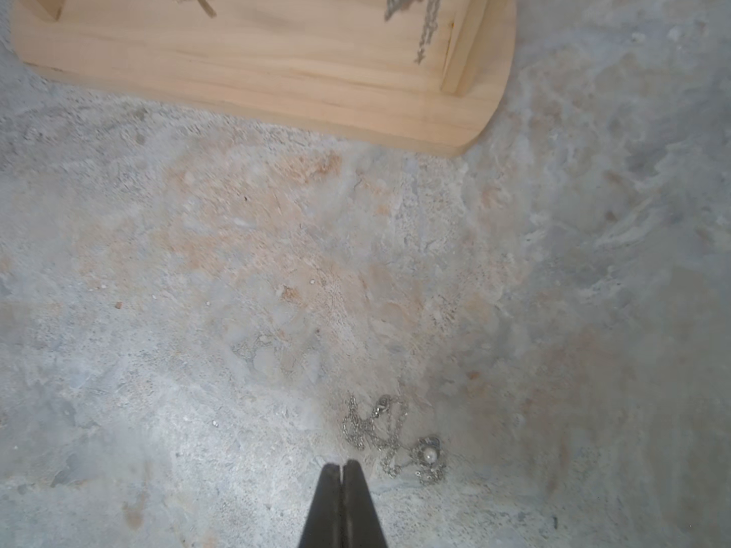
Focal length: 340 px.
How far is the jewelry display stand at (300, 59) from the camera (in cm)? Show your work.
Real size ≈ 25.2 cm
Endpoints: (21, 59), (512, 59)
Size in the image = 512 - 21 = 491 px
Depth = focal length * real size / size in the image = 340 * 25.2 / 491 = 17.5 cm
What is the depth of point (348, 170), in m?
0.174
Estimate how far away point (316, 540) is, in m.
0.066
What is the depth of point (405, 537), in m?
0.155
